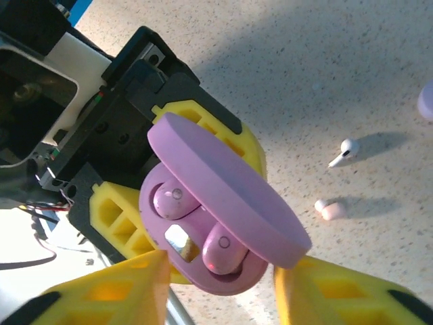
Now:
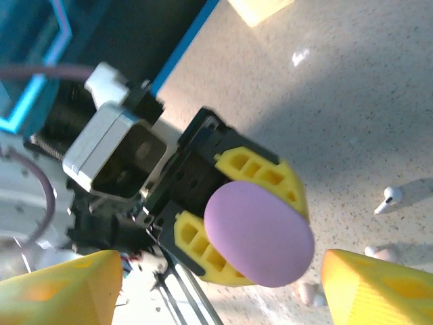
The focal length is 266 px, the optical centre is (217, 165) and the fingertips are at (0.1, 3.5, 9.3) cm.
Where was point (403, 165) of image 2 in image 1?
[363, 117]
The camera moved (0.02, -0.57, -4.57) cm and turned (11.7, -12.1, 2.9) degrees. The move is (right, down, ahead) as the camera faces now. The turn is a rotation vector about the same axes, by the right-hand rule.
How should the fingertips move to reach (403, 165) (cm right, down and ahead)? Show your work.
Match in image 1: (363, 117)
Lens distortion: small
Corrected for the turn = (363, 117) rotated by (-11.7, 12.1, -2.9) degrees = (441, 159)
Disparity in x = 441 − 403 = 38 px
Pixels from centre = 441 − 217 = 224 px
Depth = (focal length × move right − pixels from centre × move ahead) / disparity = (266 × 0.02 − 224 × (-4.57)) / 38 = (5.32 − (-1023.68)) / 38 = 1029 / 38 = 27.1 cm
Right of the camera ≈ 19.2 cm
Down from the camera ≈ 0.0 cm
From the fingertips = (right, down, depth) − fingertips = (19.2, 0.0, 27.1) − (0.1, 3.5, 9.3) = (19.1, -3.5, 17.8) cm
Between the fingers? no
